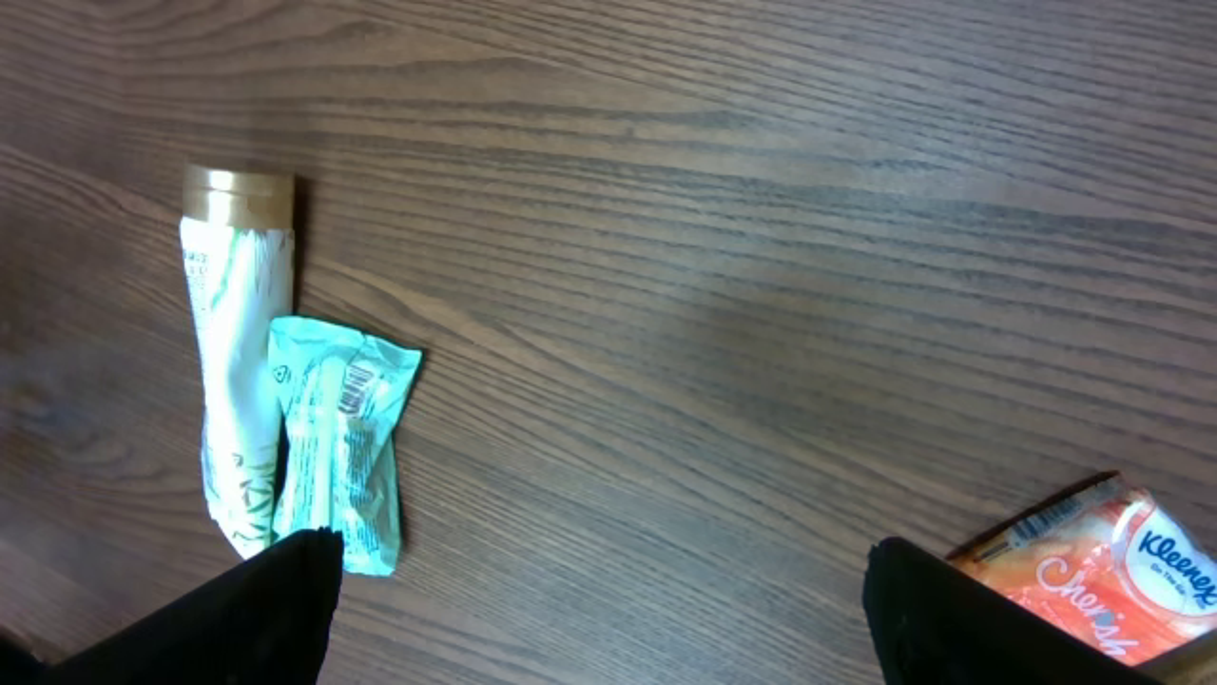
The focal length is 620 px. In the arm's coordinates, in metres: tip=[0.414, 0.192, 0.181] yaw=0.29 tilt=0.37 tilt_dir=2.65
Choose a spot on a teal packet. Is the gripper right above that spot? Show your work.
Teal packet: pixel (345, 371)
Going straight down, the gripper lands at: (718, 351)
Offset right in the image ≈ -0.178 m
Offset up in the image ≈ -0.017 m
Image right, in the arm's axes = (cos(yaw), sin(yaw)) = (cos(0.29), sin(0.29)) = (0.958, 0.286)
Image up, in the arm's axes = (-sin(yaw), cos(yaw)) = (-0.286, 0.958)
Move = offset right × image right + offset up × image up = -0.178 × (0.958, 0.286) + (-0.017) × (-0.286, 0.958) = (-0.166, -0.067) m
Target = tip + move = (0.414, 0.192) + (-0.166, -0.067) = (0.248, 0.125) m
Distance to move = √((-0.166)² + (-0.067)²) = 0.179 m
Lined up (within 0.02 m)? 0.179 ≥ 0.02, so no
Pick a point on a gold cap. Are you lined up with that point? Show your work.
Gold cap: pixel (231, 198)
Going straight down, the gripper lands at: (718, 351)
Offset right in the image ≈ -0.221 m
Offset up in the image ≈ 0.066 m
Image right, in the arm's axes = (cos(yaw), sin(yaw)) = (cos(0.29), sin(0.29)) = (0.958, 0.286)
Image up, in the arm's axes = (-sin(yaw), cos(yaw)) = (-0.286, 0.958)
Move = offset right × image right + offset up × image up = -0.221 × (0.958, 0.286) + 0.066 × (-0.286, 0.958) = (-0.231, 0.000) m
Target = tip + move = (0.414, 0.192) + (-0.231, 0.000) = (0.183, 0.192) m
Distance to move = √((-0.231)² + 0.000²) = 0.231 m
Lined up (within 0.02 m)? 0.231 ≥ 0.02, so no
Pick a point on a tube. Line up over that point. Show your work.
Tube: pixel (238, 240)
Going straight down, the gripper lands at: (718, 351)
Offset right in the image ≈ -0.220 m
Offset up in the image ≈ 0.047 m
Image right, in the arm's axes = (cos(yaw), sin(yaw)) = (cos(0.29), sin(0.29)) = (0.958, 0.286)
Image up, in the arm's axes = (-sin(yaw), cos(yaw)) = (-0.286, 0.958)
Move = offset right × image right + offset up × image up = -0.220 × (0.958, 0.286) + 0.047 × (-0.286, 0.958) = (-0.224, -0.018) m
Target = tip + move = (0.414, 0.192) + (-0.224, -0.018) = (0.190, 0.174) m
Distance to move = √((-0.224)² + (-0.018)²) = 0.225 m
Lined up before the move (within 0.02 m)? 0.225 ≥ 0.02, so no
